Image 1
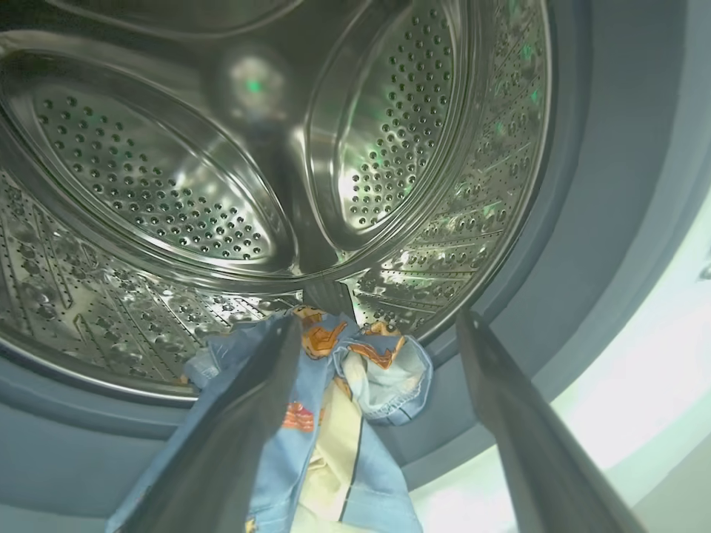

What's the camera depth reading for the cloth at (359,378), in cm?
Approx. 20.8 centimeters.
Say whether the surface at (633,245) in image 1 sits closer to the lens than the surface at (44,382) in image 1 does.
Yes.
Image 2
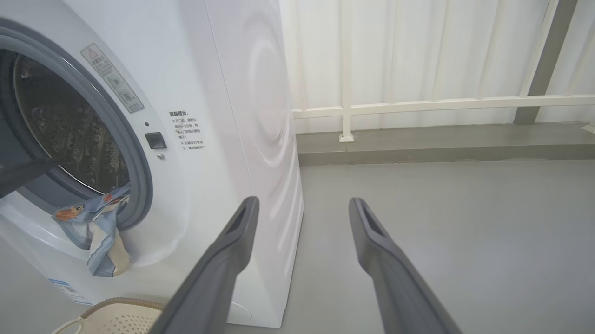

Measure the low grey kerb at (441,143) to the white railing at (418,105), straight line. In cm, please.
Approx. 21.5 centimeters.
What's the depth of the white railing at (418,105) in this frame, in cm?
Approx. 107.7 centimeters.
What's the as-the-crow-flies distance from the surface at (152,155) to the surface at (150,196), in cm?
Approx. 8.1 centimeters.
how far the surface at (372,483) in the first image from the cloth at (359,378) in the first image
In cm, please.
Approx. 5.5 centimeters.
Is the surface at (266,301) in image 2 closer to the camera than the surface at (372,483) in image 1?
No.
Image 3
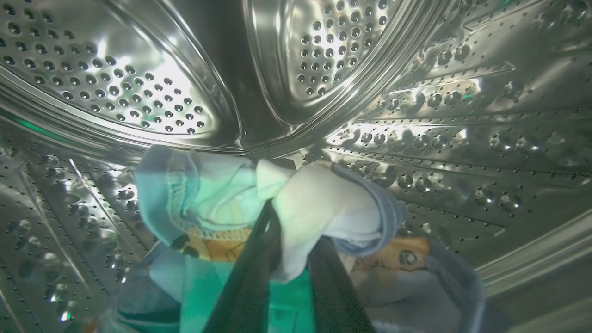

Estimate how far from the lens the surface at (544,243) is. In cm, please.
Approx. 20.3 centimeters.
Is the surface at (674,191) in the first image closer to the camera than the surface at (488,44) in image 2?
Yes.
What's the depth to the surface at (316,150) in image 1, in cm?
Approx. 44.1 centimeters.
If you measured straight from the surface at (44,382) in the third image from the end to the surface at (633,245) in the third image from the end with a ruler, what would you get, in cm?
Approx. 29.3 centimeters.
